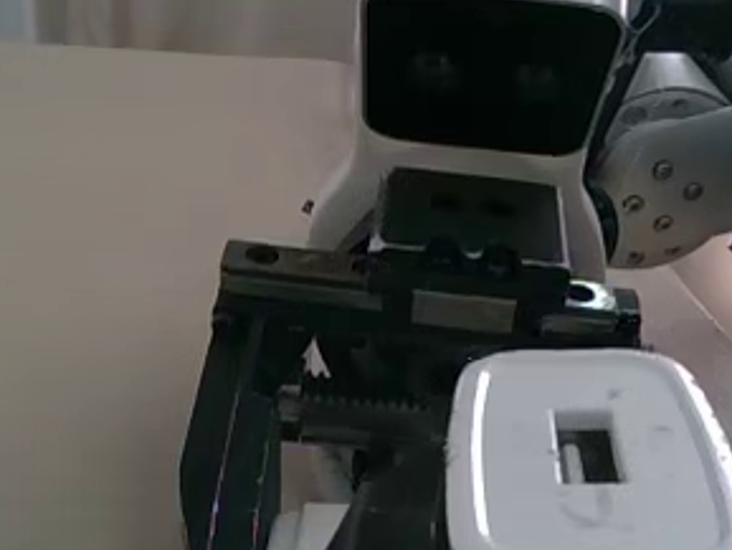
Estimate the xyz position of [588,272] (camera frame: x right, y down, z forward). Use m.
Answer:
(0.046, -0.001, 0.205)

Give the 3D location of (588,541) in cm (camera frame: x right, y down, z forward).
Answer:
(1.6, 1.8, 6.7)

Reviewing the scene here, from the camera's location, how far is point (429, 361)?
0.600ft

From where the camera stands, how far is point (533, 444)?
7.8 cm

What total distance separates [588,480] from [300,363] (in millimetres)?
113

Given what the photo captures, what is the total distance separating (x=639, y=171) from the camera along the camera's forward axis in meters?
0.266

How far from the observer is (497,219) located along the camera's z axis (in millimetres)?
185

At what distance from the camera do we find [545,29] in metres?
0.154

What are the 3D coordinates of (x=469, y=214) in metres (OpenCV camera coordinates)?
(0.019, -0.011, 0.185)

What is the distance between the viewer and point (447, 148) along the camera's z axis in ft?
0.612

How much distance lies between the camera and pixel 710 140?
26.6 centimetres

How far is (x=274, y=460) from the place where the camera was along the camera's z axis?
0.541ft

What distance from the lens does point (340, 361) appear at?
0.186m
